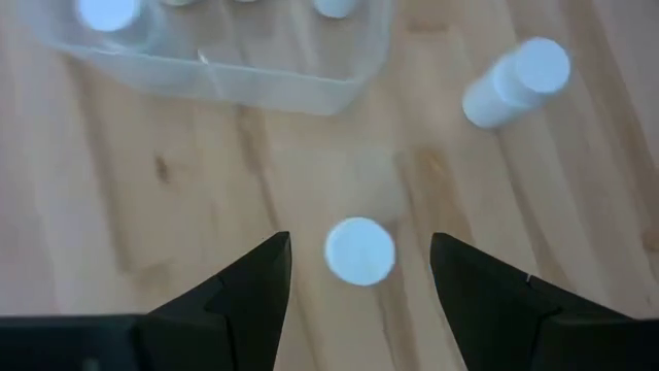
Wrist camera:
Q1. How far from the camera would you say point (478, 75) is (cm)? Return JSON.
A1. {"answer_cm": 29.4}

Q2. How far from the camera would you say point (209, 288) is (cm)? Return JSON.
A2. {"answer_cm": 6.8}

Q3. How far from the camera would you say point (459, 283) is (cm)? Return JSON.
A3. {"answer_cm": 8.7}

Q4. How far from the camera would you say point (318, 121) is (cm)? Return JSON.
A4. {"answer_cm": 28.2}

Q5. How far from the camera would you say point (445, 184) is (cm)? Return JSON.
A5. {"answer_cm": 28.3}

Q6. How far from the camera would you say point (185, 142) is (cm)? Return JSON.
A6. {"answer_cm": 27.9}

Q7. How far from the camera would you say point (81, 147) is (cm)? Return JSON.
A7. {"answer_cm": 27.4}

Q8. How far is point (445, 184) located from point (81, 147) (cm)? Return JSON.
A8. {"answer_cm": 30.6}

